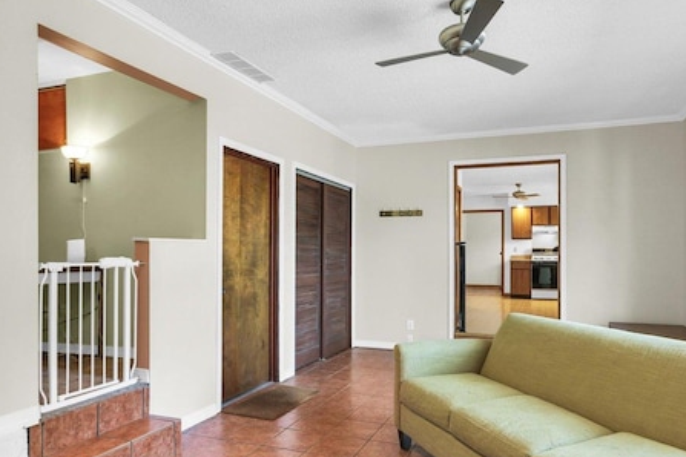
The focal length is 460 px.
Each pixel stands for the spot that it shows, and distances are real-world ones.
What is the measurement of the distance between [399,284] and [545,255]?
6.15m

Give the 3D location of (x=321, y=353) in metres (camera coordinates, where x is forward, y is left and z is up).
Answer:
(5.37, 0.24, -1.46)

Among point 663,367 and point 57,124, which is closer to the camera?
point 663,367

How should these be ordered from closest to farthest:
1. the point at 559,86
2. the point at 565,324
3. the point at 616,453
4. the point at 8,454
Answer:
the point at 616,453 → the point at 8,454 → the point at 565,324 → the point at 559,86

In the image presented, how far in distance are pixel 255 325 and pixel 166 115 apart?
1.94 meters

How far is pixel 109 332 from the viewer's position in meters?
3.84

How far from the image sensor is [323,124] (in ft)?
17.5

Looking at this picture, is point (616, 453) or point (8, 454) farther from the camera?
point (8, 454)

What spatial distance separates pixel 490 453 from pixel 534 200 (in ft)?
33.7

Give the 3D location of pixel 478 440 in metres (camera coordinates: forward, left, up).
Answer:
(2.16, -0.65, -1.02)

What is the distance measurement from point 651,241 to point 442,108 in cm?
270

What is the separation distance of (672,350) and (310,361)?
3.77m

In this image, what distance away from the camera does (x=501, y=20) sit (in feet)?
9.73

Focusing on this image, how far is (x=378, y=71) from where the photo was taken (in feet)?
12.7

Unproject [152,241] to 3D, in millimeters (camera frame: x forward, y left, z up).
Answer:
(3125, 1234, -90)

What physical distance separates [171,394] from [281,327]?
1486 mm

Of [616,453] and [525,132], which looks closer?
[616,453]

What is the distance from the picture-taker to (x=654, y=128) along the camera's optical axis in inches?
191

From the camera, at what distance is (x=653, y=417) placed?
197cm

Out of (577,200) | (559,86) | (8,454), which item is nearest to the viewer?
(8,454)

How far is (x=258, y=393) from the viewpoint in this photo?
416cm

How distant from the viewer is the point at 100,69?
4127 millimetres

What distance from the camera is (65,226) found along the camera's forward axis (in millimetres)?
4280
